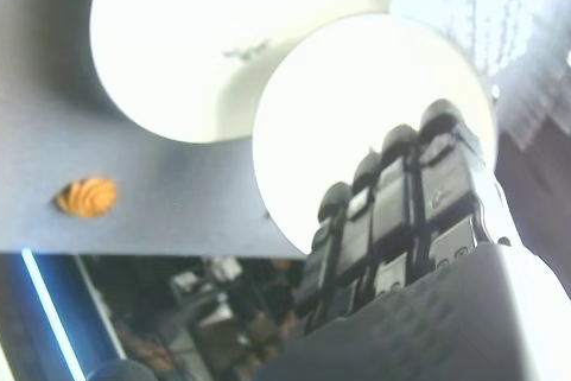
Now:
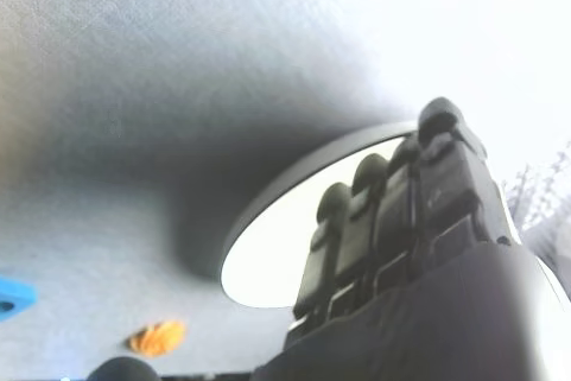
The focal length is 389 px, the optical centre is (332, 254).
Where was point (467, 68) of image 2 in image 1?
out of view
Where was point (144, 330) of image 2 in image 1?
[69, 187]
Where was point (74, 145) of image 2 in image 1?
out of view
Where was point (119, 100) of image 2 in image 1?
out of view
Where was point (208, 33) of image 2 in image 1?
out of view
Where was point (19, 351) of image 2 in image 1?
out of view
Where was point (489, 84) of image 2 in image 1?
out of view
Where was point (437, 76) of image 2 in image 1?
out of view
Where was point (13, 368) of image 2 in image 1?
out of view
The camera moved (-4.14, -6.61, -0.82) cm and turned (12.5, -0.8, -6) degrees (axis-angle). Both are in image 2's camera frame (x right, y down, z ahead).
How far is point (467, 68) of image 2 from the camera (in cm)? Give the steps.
In image 1: out of view, so can't triangulate
Depth ~ 21.6 cm
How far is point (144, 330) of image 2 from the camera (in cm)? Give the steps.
In image 1: (69, 187)
Lens distortion: small
With the camera's turn undone = (69, 187) rotated by (-12.5, 0.8, 6) degrees = (86, 247)
Shift in y = 247 - 330 = -83 px
Pixels from centre = 247 - 254 = -7 px
Depth = (focal length * move down - pixels from centre * move ahead) / shift = (389 * (-6.61) - (-7) * (-0.82)) / (-83) = (-2571.29 - 5.74) / (-83) = -2577.03 / (-83) = 31.0 cm
